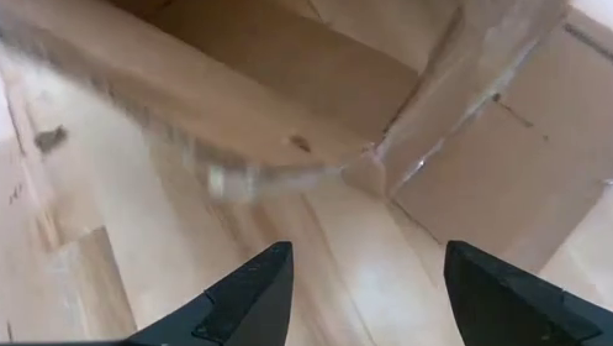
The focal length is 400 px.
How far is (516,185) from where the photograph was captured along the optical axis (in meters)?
0.27

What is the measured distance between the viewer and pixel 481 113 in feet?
0.96

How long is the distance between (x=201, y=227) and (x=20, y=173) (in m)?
0.15

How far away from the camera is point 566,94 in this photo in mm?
293

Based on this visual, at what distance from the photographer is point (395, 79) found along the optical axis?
0.31 metres

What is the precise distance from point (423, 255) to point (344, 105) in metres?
0.12

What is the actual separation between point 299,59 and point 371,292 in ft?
0.61

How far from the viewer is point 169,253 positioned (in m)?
0.28

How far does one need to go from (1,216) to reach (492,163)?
35.2 centimetres

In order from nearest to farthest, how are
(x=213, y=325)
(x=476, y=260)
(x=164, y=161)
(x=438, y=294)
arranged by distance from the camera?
(x=213, y=325)
(x=476, y=260)
(x=438, y=294)
(x=164, y=161)

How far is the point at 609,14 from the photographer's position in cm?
32.0

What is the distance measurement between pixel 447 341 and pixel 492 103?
176 millimetres

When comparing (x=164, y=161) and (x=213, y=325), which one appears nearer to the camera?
(x=213, y=325)

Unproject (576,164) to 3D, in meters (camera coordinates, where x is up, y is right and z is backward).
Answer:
(0.006, 0.190, -0.269)

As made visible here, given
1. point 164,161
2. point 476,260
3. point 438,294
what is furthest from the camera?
point 164,161

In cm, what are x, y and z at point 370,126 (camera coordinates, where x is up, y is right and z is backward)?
(3.3, 4.7, -29.2)

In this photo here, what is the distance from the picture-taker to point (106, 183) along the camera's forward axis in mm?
303

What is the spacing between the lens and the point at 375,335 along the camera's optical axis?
0.784 feet

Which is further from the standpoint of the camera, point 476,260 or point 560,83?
point 560,83

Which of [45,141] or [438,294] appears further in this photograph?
[45,141]

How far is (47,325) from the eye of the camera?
263 millimetres

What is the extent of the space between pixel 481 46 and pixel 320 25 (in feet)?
0.42

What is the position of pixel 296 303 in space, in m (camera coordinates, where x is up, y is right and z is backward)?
(-0.082, -0.006, -0.253)
